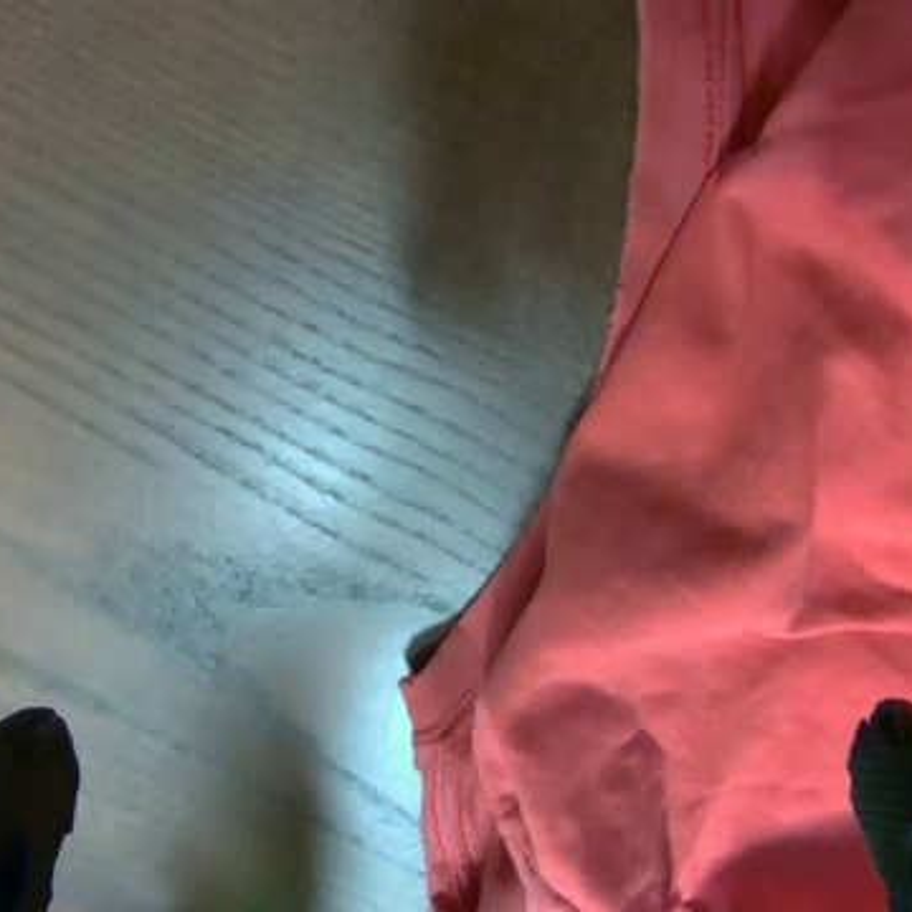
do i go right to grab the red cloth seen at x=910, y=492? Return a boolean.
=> true
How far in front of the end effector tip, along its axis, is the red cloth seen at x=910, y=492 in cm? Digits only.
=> 8.1
